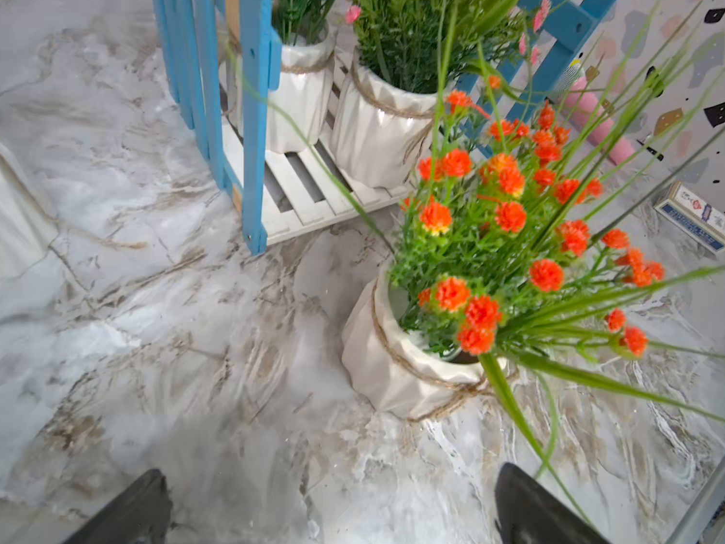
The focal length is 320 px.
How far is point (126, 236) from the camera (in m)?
0.245
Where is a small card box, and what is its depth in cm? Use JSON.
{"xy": [697, 218], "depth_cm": 41.1}
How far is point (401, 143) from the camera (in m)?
0.261
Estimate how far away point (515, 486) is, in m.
0.085
